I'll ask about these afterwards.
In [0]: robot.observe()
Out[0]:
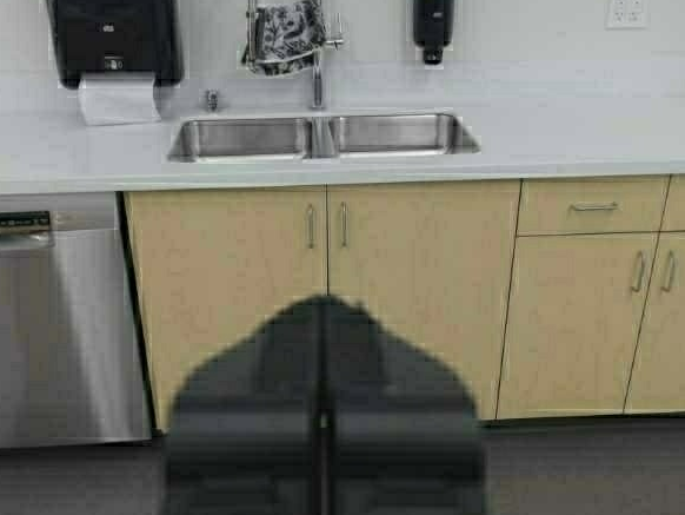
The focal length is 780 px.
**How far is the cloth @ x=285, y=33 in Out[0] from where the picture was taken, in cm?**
191

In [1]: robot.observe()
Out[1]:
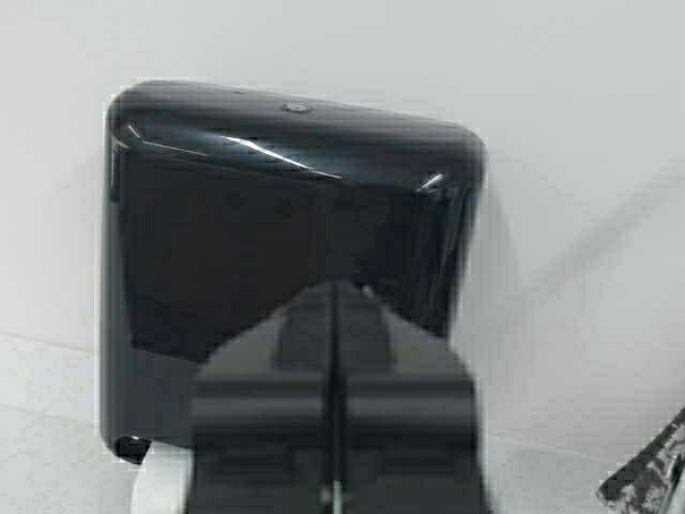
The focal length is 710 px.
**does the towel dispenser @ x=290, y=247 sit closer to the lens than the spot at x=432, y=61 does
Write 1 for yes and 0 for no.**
1

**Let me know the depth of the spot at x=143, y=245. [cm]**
56

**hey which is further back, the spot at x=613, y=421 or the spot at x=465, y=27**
spot at x=613, y=421

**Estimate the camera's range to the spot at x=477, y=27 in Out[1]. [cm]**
62

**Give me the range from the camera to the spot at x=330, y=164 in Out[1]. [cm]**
52

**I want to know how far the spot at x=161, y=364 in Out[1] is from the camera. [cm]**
59

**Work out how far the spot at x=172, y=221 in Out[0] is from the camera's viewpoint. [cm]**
169

